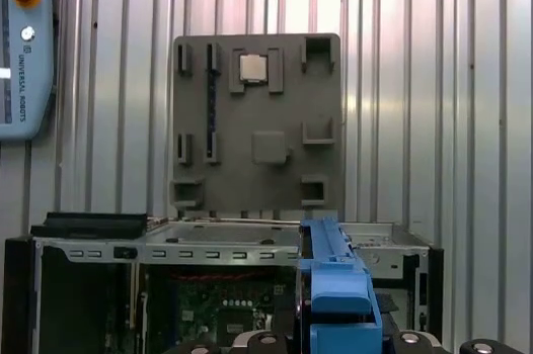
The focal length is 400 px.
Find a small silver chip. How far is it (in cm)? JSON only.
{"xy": [252, 67], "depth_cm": 48.8}
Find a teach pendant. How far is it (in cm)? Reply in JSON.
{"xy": [14, 32], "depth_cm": 47.3}
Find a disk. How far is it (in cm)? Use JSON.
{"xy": [338, 299], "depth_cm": 12.2}
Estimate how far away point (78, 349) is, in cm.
41.1
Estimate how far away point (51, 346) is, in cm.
35.1
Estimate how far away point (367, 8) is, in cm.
50.8
